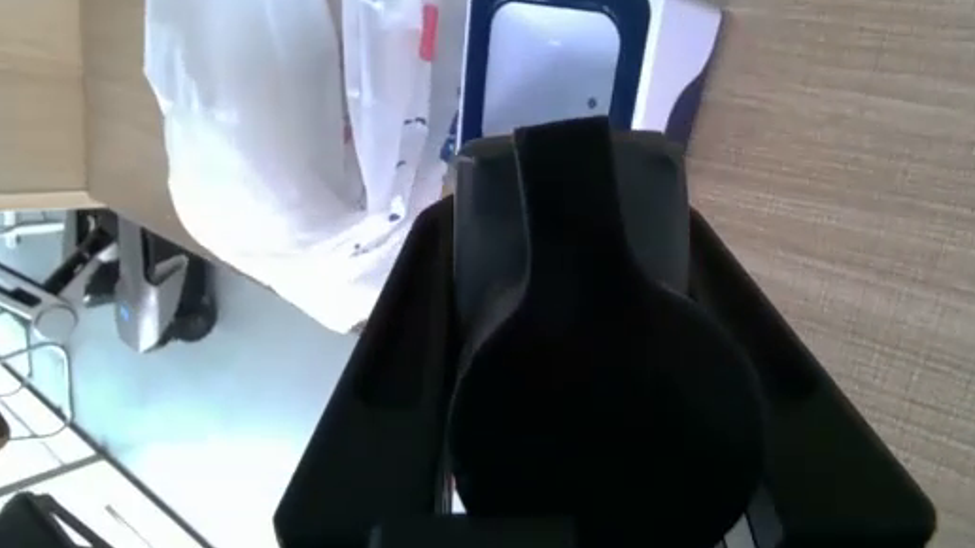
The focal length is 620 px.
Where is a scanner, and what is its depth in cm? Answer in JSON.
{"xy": [558, 51], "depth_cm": 25.1}
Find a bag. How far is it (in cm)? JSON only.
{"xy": [267, 102], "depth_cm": 42.0}
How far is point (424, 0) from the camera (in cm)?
29.8
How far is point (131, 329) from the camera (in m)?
1.732
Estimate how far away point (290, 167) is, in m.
0.416
